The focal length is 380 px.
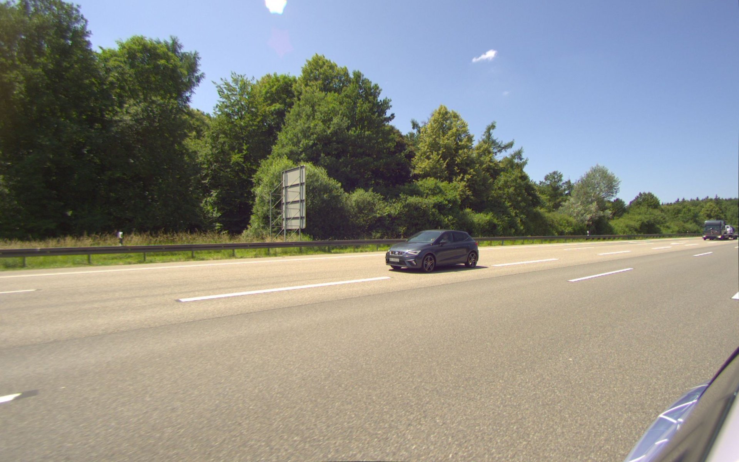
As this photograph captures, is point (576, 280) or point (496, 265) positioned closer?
point (576, 280)

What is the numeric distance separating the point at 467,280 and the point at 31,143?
1211 inches

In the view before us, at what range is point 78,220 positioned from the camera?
26832 millimetres

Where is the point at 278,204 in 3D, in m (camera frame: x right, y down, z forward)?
(-6.35, -1.59, 28.26)

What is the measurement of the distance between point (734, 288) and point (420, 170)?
38.1 m

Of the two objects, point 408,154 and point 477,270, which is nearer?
point 477,270

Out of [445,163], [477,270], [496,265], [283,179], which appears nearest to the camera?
[477,270]

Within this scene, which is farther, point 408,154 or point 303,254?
point 408,154

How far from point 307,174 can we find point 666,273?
856 inches

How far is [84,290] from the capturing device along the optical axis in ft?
29.9

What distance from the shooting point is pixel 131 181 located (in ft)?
98.8

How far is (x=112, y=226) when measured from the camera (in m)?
28.9

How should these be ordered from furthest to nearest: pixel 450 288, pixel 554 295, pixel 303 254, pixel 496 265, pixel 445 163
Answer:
pixel 445 163
pixel 303 254
pixel 496 265
pixel 450 288
pixel 554 295

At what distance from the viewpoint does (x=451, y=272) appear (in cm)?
1281

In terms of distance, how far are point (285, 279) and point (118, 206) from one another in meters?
25.1

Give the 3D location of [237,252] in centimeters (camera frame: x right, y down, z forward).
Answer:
(-722, 140, 2165)

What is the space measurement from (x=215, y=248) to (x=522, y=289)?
1459 centimetres

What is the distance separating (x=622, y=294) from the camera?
8.69m

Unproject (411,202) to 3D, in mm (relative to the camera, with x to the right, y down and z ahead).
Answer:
(4282, -2115, 34688)

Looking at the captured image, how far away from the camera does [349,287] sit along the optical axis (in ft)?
31.5

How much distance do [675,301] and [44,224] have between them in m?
33.1

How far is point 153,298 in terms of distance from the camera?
8.05 meters

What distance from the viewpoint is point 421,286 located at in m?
9.90
